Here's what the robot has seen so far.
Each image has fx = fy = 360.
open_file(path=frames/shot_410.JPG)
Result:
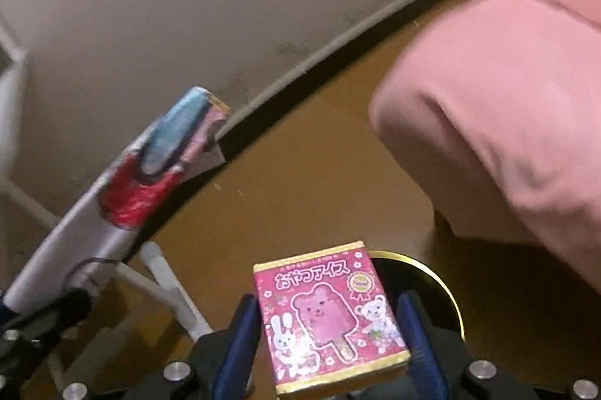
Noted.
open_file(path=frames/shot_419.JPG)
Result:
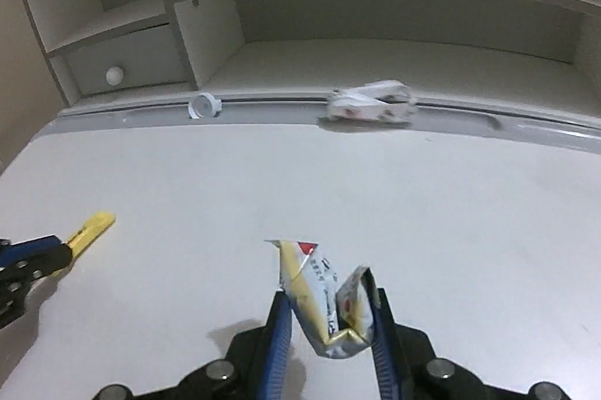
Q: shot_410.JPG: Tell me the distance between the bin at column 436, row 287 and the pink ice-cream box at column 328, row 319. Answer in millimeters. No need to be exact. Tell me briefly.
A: Looks like 357 mm.
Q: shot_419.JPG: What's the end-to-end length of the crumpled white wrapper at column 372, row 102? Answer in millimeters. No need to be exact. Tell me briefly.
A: About 76 mm, I think.
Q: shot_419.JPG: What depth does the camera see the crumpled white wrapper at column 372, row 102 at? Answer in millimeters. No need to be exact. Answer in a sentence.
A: It's roughly 292 mm from the lens.
